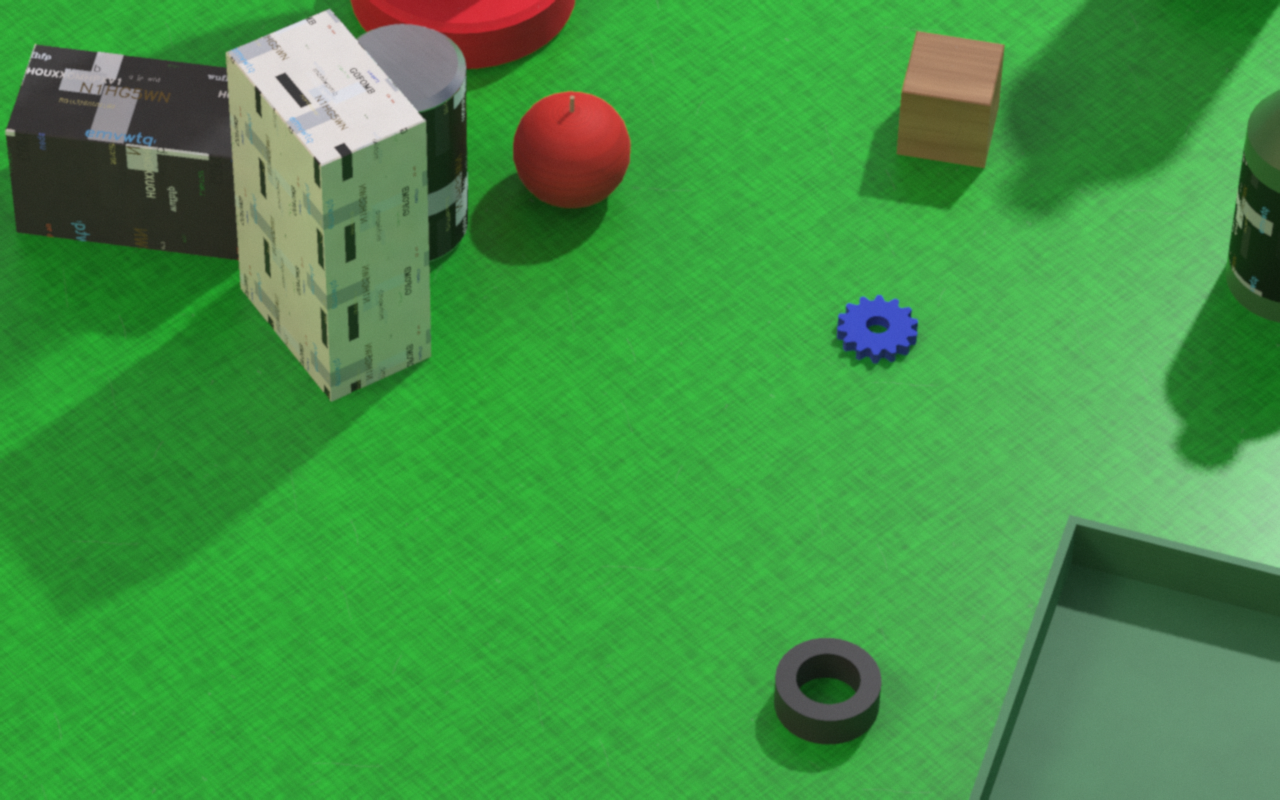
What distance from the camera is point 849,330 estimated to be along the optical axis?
8.618ft

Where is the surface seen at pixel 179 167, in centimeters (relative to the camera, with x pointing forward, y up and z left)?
(261.7, 12.2, 24.1)

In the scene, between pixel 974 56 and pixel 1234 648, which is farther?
pixel 974 56

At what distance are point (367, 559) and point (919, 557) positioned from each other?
0.917 ft

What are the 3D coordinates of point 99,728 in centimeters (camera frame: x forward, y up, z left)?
(245.0, -16.1, 26.5)

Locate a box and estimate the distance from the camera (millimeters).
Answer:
[331,203], 2490 millimeters

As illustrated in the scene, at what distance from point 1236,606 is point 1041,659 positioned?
106 millimetres

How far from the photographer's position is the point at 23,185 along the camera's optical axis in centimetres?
264.5

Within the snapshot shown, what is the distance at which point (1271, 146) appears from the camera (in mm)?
2569

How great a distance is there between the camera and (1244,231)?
261.9 centimetres

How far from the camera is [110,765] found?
243.5cm

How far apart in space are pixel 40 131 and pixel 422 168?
0.756ft

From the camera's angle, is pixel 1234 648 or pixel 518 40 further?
pixel 518 40

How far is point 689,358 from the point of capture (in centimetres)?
262.1

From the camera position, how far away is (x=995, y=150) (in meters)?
2.728

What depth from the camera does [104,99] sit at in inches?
103.64

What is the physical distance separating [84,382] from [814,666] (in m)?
0.423
